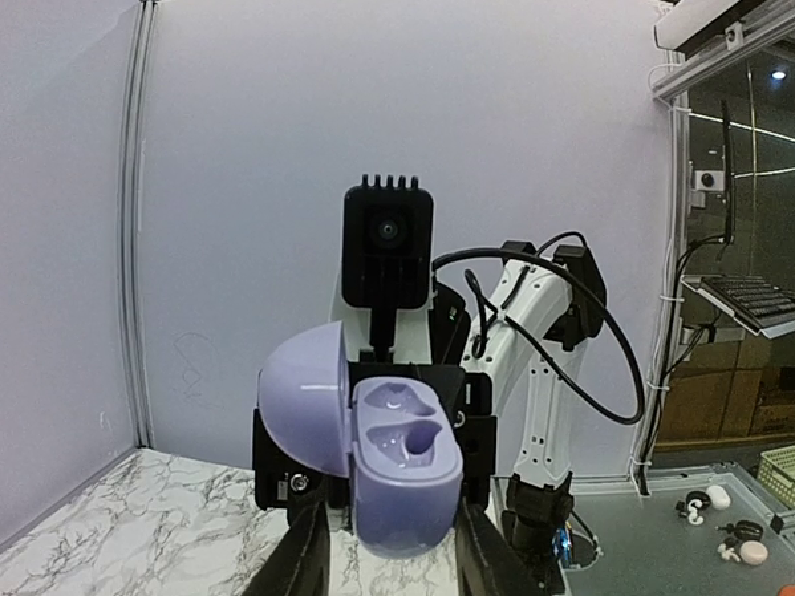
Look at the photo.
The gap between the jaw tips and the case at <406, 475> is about 24 mm.
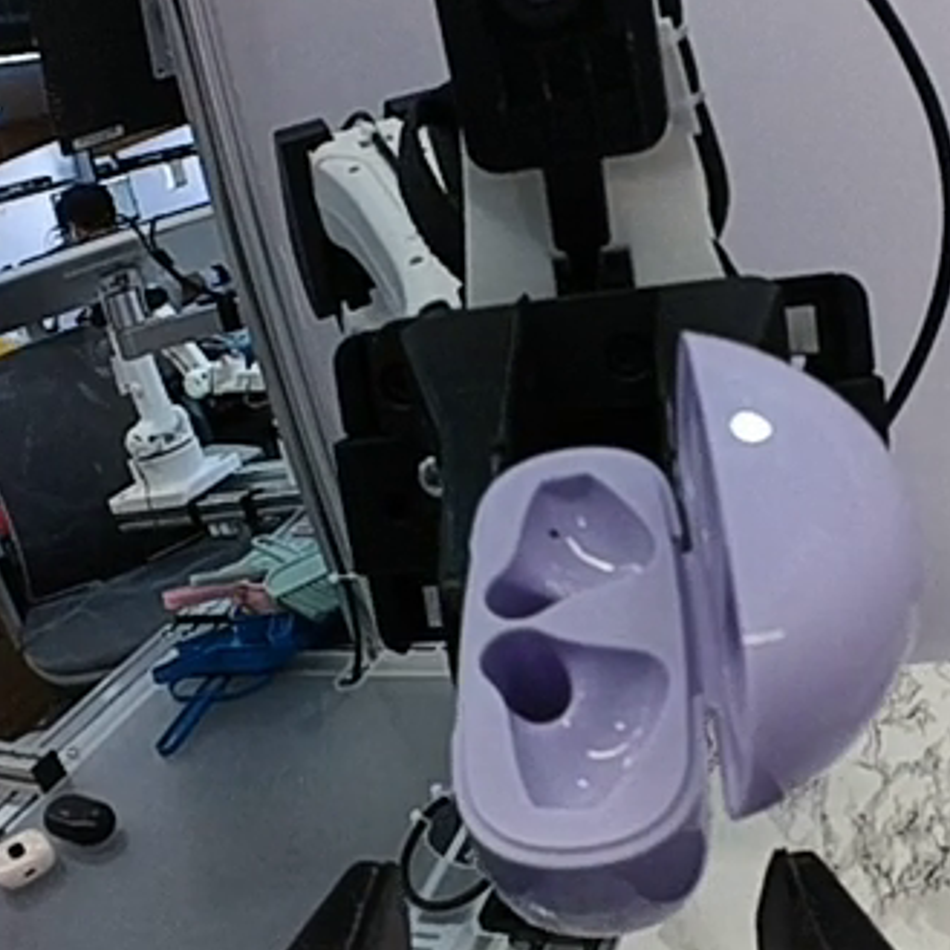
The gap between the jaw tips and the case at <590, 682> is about 30 mm.
